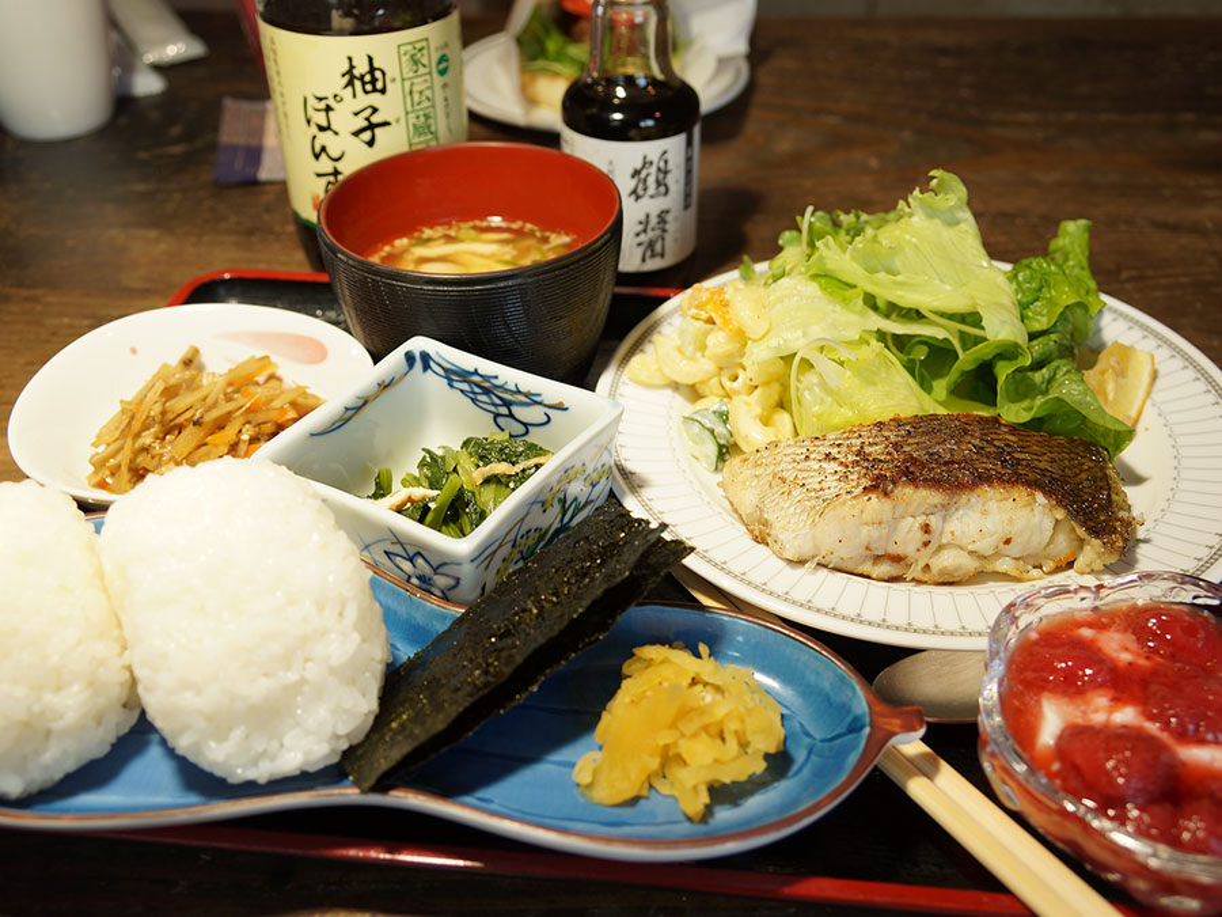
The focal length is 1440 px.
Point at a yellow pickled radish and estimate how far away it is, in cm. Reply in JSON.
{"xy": [679, 731], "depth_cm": 36.6}
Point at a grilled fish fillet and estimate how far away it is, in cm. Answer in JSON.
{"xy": [933, 500], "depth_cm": 43.3}
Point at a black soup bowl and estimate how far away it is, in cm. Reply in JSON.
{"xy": [489, 299], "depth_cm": 46.0}
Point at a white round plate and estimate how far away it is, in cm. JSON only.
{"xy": [139, 355], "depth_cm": 50.9}
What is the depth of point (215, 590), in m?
0.357
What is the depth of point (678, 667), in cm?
37.9
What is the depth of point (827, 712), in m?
0.380
